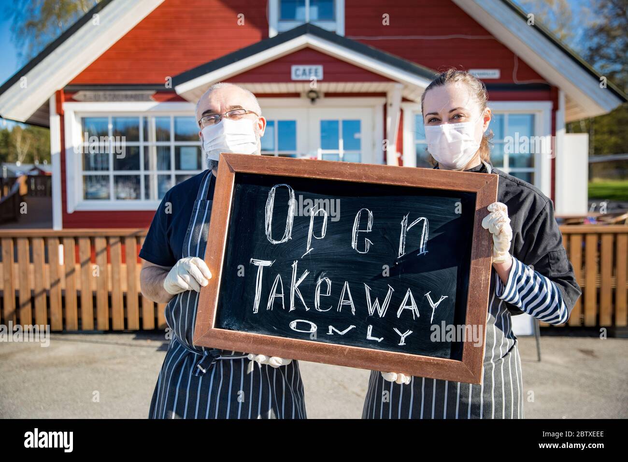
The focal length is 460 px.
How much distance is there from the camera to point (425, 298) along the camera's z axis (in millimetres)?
1636

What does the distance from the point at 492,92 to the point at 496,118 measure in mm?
470

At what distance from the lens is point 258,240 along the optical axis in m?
1.72

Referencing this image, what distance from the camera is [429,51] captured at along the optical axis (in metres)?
8.34

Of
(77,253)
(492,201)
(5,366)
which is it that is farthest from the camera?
(77,253)

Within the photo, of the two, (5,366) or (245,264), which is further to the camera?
(5,366)

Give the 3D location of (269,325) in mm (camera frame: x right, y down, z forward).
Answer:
(-159, 340, 1655)

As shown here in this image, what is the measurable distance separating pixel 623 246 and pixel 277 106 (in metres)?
5.65

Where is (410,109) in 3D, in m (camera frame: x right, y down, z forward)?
(1.71, -2.15, 8.18)

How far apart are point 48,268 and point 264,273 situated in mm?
5040

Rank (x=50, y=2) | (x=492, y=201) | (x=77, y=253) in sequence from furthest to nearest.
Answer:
(x=50, y=2) > (x=77, y=253) > (x=492, y=201)

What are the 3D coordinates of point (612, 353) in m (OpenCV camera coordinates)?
(3.27, 1.35, 5.04)

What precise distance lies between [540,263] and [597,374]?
3.68 m

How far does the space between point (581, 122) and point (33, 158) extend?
189ft

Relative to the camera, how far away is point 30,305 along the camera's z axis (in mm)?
5695

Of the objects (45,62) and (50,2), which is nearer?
(45,62)

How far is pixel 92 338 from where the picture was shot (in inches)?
220

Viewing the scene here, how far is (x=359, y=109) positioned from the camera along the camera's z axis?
8.17 metres

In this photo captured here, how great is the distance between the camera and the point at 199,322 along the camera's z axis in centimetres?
162

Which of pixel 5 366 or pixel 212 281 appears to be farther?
pixel 5 366

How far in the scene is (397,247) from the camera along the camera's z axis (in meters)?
1.69

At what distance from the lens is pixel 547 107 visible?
26.9ft

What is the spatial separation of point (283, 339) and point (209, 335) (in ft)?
0.86
